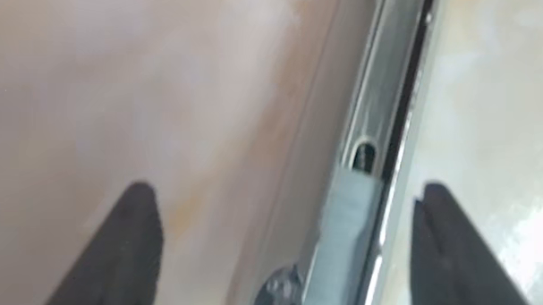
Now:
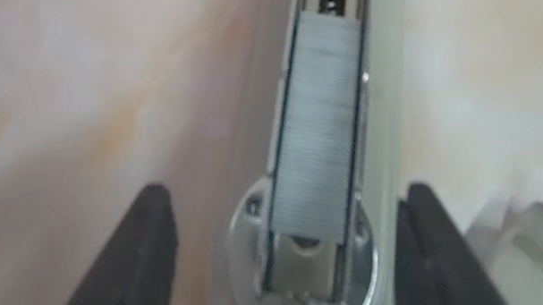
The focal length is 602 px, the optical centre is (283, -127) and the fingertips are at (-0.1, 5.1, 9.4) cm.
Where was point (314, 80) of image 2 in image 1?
[340, 226]
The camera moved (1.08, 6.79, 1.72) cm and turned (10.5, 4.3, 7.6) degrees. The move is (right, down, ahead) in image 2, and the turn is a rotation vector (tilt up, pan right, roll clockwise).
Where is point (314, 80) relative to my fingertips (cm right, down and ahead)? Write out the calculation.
In image 1: (340, 226)
Lens distortion: small
Corrected for the turn = (340, 226) rotated by (-10.5, -4.3, -7.6) degrees = (359, 380)
Shift in y = 380 − 80 = 300 px
Pixels from centre = 380 − (-127) = 507 px
Depth = (focal length × move down − pixels from centre × move ahead) ÷ shift = (602 × 6.79 − 507 × 1.72) ÷ 300 = (4087.58 − 872.04) ÷ 300 = 3215.54 ÷ 300 = 10.7 cm
Right of the camera ≈ 0.6 cm
Down from the camera ≈ 3.4 cm
Offset = (right, down, depth) − fingertips = (0.6, 3.4, 10.7) − (-0.1, 5.1, 9.4) = (0.7, -1.7, 1.3) cm
If I closed now, would that point be between the fingertips? no
